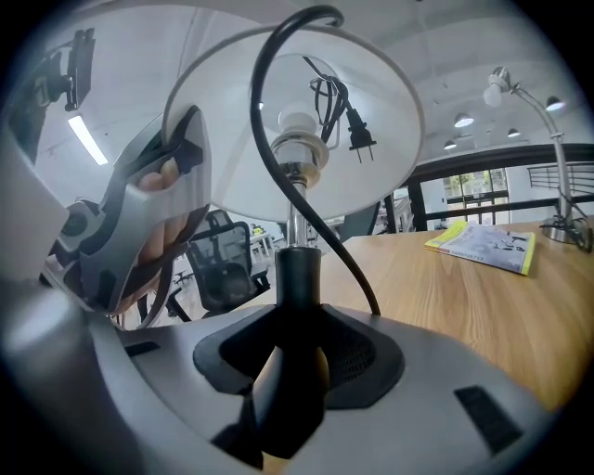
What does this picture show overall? A wide-angle view from a gripper shows a lamp with a white shade and a dangling power plug up close, with a wooden table holding a magazine and another lamp in an office-like room.
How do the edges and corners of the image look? The view is strongly curved like a fisheye lens, and the corners are dark.
Next: overall length of the black stem at pixel column 299, row 279. Tell me briefly. Probably 46 mm.
How wide do my fingers need to spread to hold the black stem at pixel column 299, row 279? Tell me briefly. I'd say 31 mm.
How far from the camera would you say the black stem at pixel column 299, row 279 is? Tell me briefly. I'd say 95 mm.
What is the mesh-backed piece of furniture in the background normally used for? It is normally used for sitting on, such as at a desk.
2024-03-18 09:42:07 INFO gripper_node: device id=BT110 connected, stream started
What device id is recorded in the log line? BT110
